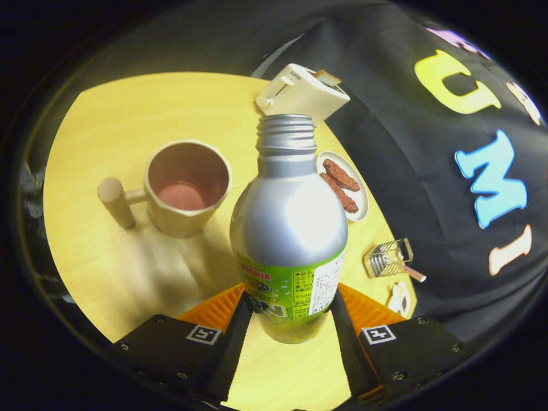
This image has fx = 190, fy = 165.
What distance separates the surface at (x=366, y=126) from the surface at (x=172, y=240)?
705 millimetres
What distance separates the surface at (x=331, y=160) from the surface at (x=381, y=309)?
484 millimetres
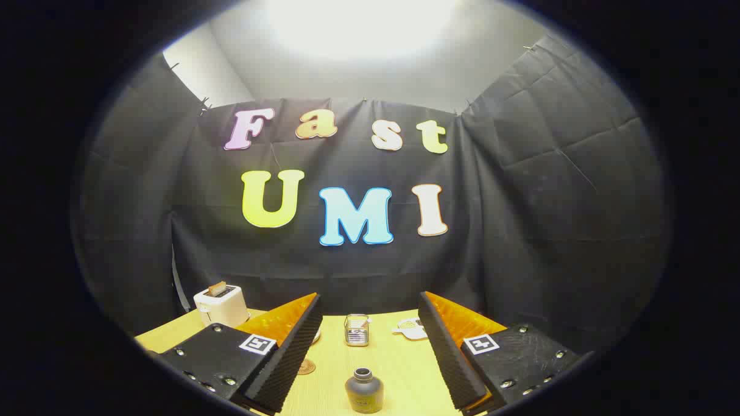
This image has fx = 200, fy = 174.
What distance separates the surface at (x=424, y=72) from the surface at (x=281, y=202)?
2101 millimetres
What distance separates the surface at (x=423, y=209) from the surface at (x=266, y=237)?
744 millimetres
